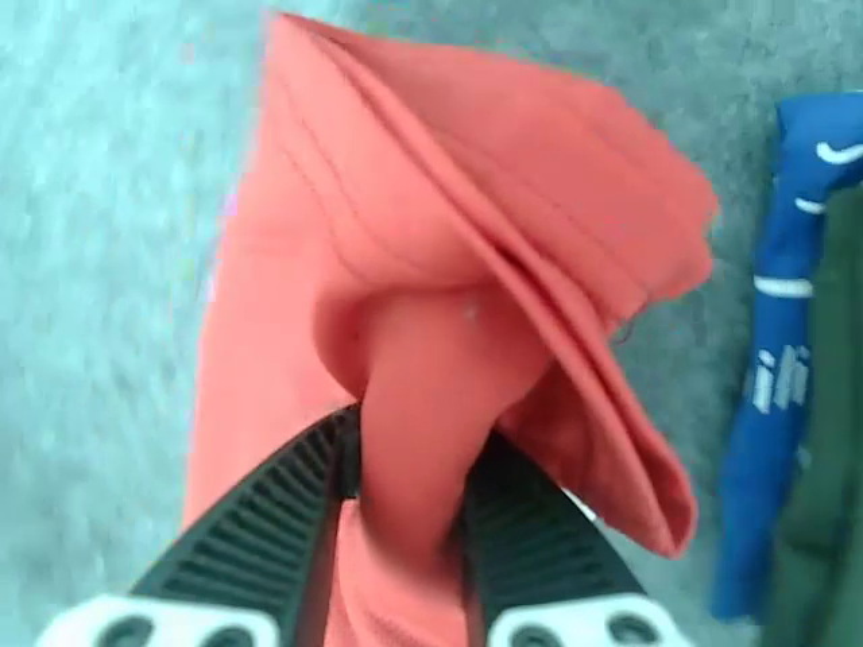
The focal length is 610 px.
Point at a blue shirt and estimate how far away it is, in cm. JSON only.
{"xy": [776, 390], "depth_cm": 17.5}
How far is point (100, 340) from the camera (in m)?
0.209
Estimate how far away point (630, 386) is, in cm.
20.3
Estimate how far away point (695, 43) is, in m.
0.170
